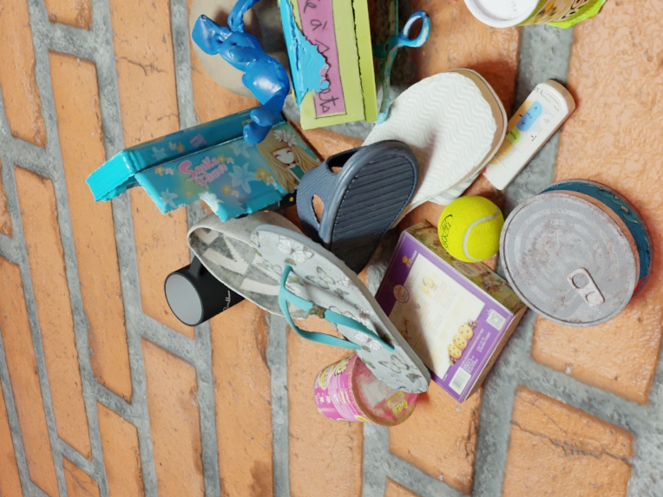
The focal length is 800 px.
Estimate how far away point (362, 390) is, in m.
0.90
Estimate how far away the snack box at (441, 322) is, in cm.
85.8
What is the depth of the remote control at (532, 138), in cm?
74.3
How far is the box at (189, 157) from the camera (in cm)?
87.4
